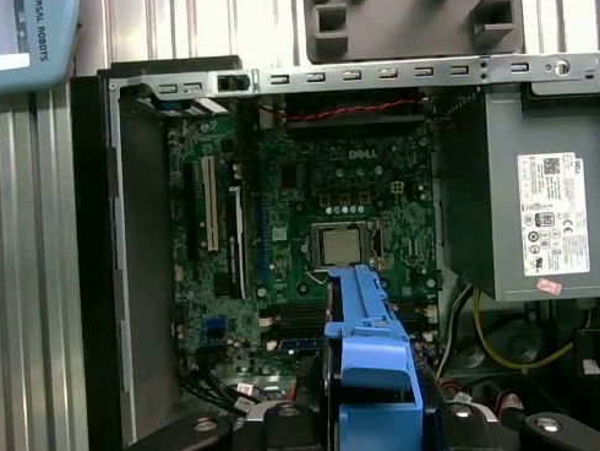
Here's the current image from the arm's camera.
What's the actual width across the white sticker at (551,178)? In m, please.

Side to side, the width of the white sticker at (551,178) is about 0.04 m.

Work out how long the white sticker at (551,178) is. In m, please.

The overall length of the white sticker at (551,178) works out to 0.08 m.

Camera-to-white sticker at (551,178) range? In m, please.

In camera coordinates, the white sticker at (551,178) has a depth of 0.31 m.

